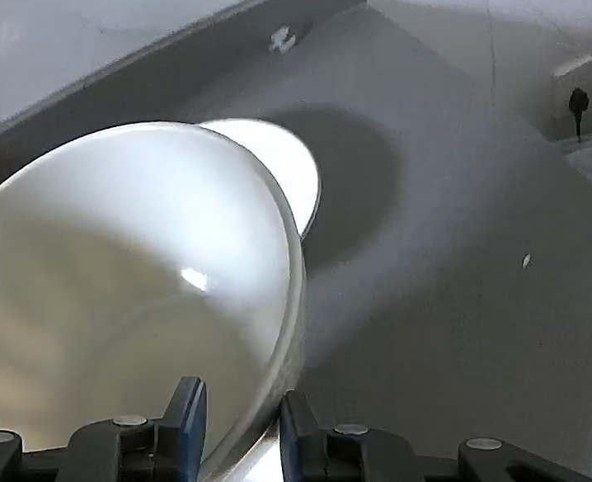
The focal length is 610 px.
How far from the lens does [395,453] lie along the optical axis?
0.088 m

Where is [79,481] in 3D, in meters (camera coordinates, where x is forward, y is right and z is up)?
(0.073, -0.028, -0.032)

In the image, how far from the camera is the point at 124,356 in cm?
20.7

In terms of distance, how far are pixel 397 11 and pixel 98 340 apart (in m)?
0.551

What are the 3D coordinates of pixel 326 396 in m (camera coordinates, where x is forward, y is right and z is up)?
(0.334, 0.018, -0.087)

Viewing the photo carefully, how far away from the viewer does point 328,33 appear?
0.575 m

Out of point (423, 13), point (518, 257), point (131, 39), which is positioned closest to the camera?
point (518, 257)

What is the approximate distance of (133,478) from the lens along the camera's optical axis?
0.290 ft

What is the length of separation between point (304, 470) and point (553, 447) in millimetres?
240

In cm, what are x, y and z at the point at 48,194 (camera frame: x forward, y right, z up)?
(20.7, -8.9, 1.7)

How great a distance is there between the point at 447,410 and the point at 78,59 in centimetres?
44.6

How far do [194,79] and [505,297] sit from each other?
37.0cm

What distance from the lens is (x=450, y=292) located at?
358 millimetres

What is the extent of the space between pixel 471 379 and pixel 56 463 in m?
0.273

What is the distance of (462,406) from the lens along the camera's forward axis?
31.1 centimetres

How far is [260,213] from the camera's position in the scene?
171 millimetres

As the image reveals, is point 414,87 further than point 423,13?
No

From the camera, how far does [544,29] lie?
2.451ft

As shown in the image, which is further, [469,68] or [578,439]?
[469,68]

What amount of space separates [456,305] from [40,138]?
0.417 meters

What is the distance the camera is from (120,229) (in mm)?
210

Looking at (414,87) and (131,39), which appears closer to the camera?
(414,87)

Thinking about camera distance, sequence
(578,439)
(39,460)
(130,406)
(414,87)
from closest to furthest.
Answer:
(39,460), (130,406), (578,439), (414,87)
